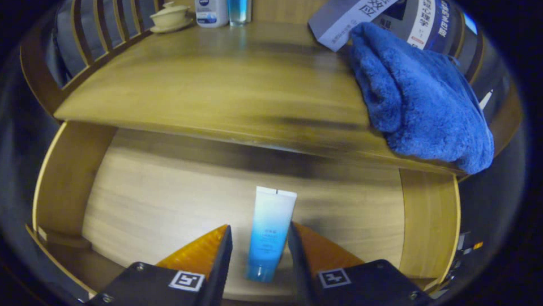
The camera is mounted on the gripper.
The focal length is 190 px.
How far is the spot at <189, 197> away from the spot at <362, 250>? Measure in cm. 23.7 centimetres
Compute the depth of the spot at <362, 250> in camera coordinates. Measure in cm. 18.6 centimetres
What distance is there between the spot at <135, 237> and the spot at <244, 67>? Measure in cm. 27.7 centimetres
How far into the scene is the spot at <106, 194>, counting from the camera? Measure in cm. 19.1 centimetres
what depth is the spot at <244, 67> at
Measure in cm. 16.8 centimetres
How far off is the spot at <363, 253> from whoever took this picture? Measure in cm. 18.5 centimetres
